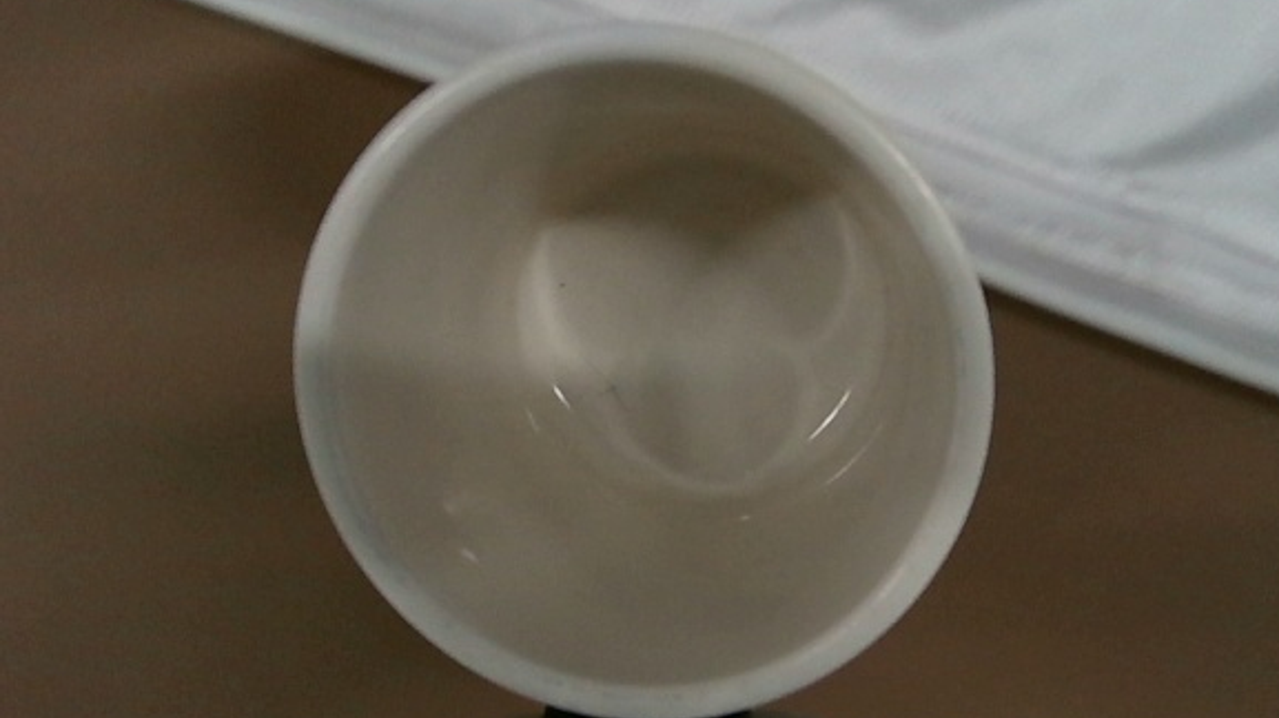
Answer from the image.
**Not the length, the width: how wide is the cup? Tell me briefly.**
About 0.096 m.

